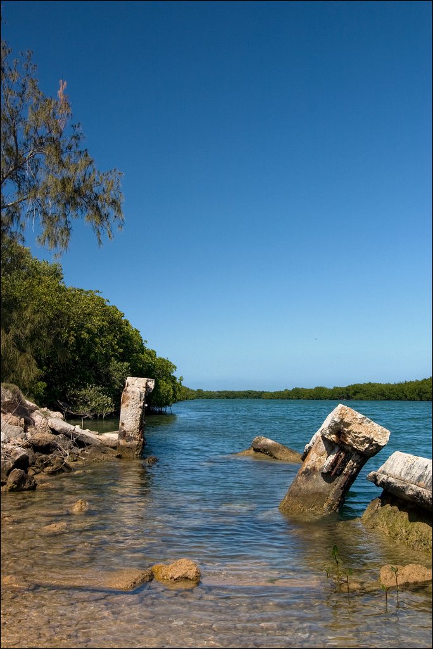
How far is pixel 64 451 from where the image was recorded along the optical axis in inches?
543

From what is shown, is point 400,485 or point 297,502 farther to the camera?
point 297,502

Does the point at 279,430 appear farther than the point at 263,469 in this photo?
Yes

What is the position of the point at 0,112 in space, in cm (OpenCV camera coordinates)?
(-485, -477, 1139)

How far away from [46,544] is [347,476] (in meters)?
5.33

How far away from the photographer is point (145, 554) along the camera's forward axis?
6.73 metres

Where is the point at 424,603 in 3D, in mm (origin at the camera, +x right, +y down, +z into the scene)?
(2074, 2781, 5047)

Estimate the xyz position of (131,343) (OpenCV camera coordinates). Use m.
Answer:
(-6.60, 1.51, 39.50)

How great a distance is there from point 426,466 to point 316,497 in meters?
3.00

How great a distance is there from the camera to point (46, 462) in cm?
1313

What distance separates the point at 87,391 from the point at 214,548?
24.8 metres

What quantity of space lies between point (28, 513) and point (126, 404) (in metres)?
8.30

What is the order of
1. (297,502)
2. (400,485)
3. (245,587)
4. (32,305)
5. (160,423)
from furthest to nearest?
(160,423) > (32,305) > (297,502) > (400,485) > (245,587)

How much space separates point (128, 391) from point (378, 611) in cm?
1319

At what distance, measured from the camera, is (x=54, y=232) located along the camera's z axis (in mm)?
12453

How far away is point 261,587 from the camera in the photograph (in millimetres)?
5605

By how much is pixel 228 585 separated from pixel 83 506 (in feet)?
14.3

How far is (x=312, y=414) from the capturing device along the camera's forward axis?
51000 mm

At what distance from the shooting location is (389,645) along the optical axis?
13.9 ft

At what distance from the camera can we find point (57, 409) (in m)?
31.3

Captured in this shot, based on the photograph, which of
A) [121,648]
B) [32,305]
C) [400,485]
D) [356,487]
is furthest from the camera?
[32,305]

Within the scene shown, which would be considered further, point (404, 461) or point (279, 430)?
point (279, 430)

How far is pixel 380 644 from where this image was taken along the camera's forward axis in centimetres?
424
